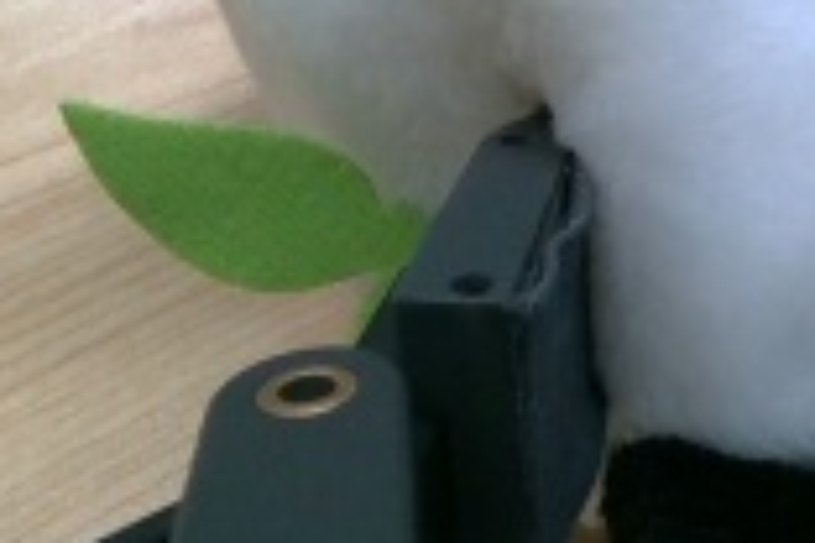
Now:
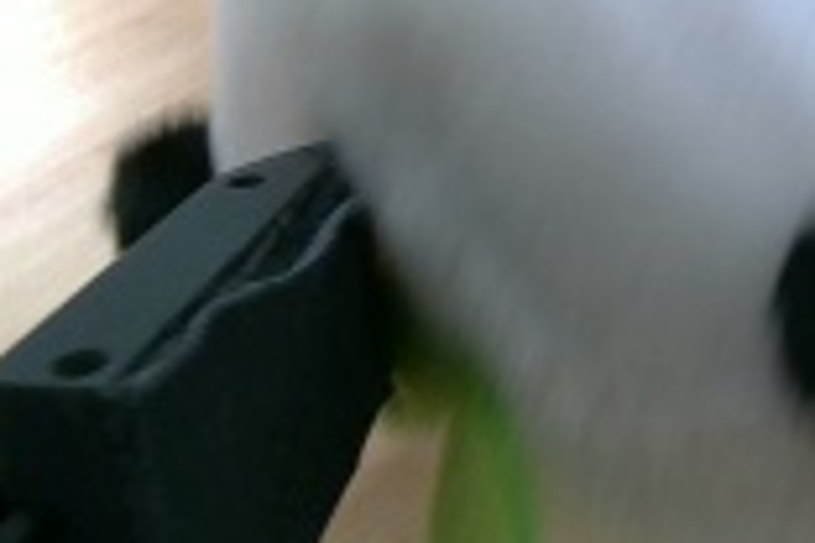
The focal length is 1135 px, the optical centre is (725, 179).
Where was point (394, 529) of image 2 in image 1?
hidden
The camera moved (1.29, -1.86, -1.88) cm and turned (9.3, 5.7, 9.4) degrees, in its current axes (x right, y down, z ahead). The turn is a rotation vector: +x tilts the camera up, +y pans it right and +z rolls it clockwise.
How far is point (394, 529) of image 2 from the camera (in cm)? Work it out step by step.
In image 1: hidden, so can't triangulate
Depth ~ 17.9 cm
